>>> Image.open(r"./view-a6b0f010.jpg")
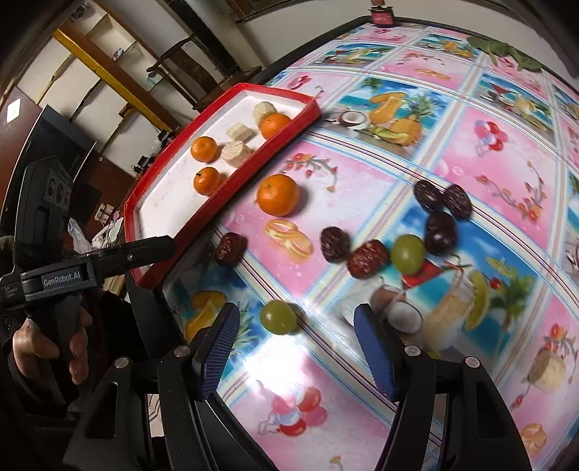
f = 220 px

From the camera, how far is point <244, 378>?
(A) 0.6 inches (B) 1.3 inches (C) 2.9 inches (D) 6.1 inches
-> D
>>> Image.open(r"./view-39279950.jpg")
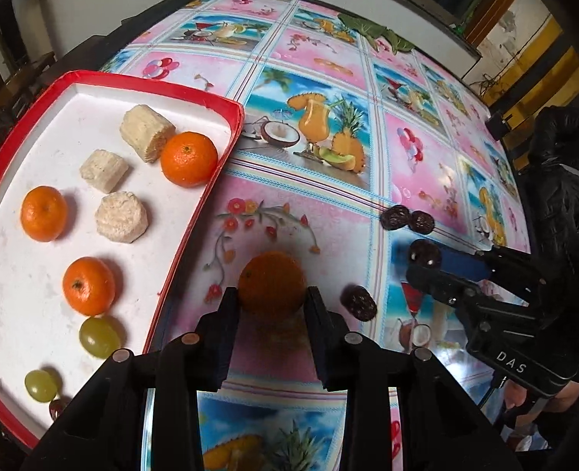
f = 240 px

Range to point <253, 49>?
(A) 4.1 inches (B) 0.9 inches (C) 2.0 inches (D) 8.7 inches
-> D
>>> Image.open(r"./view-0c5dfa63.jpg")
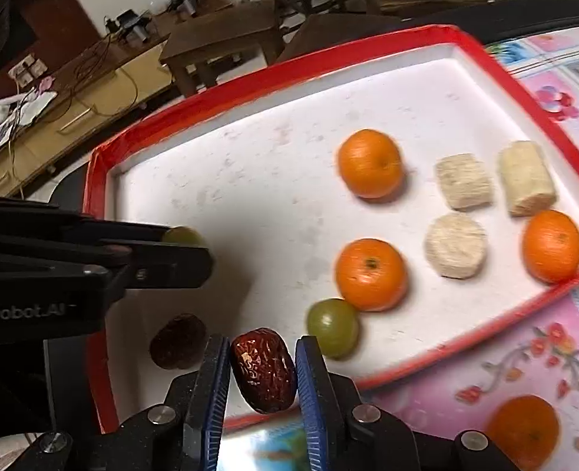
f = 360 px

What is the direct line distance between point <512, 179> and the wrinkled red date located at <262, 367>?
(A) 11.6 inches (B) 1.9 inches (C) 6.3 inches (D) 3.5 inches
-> C
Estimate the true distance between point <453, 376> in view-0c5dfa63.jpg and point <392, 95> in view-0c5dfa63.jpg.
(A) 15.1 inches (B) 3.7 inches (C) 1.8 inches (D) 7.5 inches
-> D
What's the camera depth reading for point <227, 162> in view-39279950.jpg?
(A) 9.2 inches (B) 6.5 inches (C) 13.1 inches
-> B
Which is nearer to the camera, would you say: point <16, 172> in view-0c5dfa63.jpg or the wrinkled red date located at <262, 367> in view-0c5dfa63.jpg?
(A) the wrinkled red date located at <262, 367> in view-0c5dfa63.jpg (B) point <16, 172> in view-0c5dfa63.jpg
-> A
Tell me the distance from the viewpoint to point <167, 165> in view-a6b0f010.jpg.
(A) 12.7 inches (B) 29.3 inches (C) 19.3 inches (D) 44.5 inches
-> A
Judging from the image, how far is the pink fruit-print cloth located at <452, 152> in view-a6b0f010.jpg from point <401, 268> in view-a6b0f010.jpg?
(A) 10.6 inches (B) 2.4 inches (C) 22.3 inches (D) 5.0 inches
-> D
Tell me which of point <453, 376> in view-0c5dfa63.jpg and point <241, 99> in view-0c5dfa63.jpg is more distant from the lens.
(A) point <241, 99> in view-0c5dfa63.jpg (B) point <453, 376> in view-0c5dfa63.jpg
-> A
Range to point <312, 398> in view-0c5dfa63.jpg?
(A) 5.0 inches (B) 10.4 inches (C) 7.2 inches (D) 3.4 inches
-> D
